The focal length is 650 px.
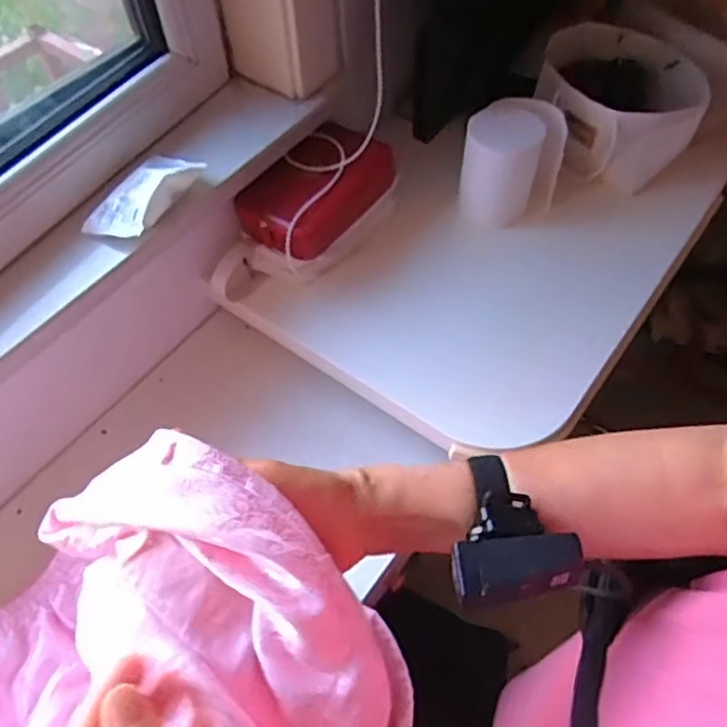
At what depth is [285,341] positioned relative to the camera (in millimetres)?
802

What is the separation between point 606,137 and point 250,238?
0.474m

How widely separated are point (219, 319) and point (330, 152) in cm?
26.1

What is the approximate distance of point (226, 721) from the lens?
33.2cm

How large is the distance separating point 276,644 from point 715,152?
0.960 metres

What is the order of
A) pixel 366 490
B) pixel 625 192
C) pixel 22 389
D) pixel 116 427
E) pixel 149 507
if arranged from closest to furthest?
1. pixel 149 507
2. pixel 366 490
3. pixel 22 389
4. pixel 116 427
5. pixel 625 192

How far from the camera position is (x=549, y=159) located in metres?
0.822

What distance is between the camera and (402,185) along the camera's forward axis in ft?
2.795

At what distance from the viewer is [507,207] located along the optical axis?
2.847 feet

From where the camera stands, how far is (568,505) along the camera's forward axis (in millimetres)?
384

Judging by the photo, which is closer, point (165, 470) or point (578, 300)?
point (165, 470)

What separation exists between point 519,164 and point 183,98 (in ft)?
1.396

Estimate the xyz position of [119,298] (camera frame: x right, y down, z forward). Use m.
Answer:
(-0.288, -0.077, 0.766)

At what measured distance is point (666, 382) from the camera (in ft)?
4.050

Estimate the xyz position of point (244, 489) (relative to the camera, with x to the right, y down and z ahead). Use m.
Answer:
(-0.063, 0.066, 0.342)

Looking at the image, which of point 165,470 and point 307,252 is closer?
point 165,470

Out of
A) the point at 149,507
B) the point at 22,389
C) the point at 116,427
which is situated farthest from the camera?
the point at 116,427

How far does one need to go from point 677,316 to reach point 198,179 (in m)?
0.837

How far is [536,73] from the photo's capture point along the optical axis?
100.1 cm

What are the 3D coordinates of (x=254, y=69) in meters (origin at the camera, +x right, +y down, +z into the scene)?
(-0.136, -0.366, 0.806)

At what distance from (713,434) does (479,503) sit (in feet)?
0.474

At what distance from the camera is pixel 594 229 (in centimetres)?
90.7

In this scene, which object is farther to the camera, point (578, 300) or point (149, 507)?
point (578, 300)
